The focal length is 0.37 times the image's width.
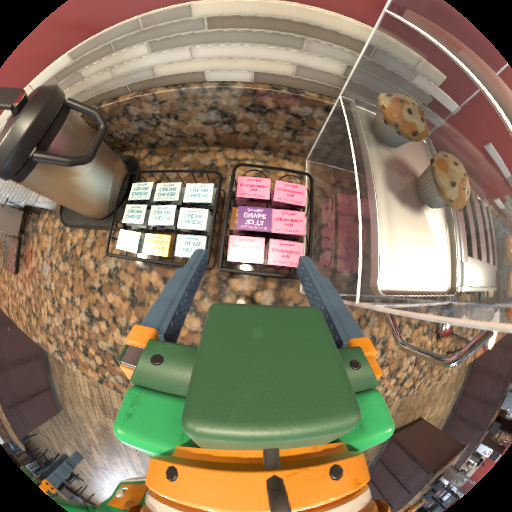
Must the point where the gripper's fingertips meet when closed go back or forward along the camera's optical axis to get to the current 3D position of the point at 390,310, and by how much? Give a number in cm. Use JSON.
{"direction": "back", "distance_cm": 5.8}

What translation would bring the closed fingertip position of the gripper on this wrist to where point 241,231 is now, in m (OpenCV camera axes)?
(-0.021, -0.044, 0.135)

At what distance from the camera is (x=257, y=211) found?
0.28 m

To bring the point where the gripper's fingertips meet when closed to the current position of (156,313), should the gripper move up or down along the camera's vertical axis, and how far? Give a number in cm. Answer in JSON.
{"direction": "down", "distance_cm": 2.4}

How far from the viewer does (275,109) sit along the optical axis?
25.6 centimetres

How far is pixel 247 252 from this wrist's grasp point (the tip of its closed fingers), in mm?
100

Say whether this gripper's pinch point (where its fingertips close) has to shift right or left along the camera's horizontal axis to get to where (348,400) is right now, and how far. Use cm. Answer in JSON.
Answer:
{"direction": "right", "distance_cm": 1.9}

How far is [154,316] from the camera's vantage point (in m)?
0.08

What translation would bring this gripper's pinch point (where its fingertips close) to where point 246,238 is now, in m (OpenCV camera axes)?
(-0.011, -0.029, 0.101)

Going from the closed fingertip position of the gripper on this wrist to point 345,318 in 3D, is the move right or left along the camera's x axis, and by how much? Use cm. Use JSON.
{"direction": "right", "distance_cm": 5.1}

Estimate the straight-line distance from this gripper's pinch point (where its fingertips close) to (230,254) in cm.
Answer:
10.3

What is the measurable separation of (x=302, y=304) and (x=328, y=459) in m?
0.34

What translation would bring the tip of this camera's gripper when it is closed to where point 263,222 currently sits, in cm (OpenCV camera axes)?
(1.3, -5.3, 10.5)

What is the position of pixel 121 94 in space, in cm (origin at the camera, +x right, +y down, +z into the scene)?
(-24.9, -29.9, 19.9)

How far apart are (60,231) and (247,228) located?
537 mm

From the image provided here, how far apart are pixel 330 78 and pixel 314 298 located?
1.007 feet

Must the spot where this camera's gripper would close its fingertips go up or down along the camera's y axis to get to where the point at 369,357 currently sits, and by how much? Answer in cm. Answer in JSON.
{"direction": "down", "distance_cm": 4.1}

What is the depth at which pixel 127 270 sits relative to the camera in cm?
33.6

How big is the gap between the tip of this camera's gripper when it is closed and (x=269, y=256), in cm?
10.2

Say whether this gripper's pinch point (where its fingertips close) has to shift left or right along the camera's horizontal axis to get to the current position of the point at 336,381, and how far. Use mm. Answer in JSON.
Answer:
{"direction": "right", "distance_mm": 18}
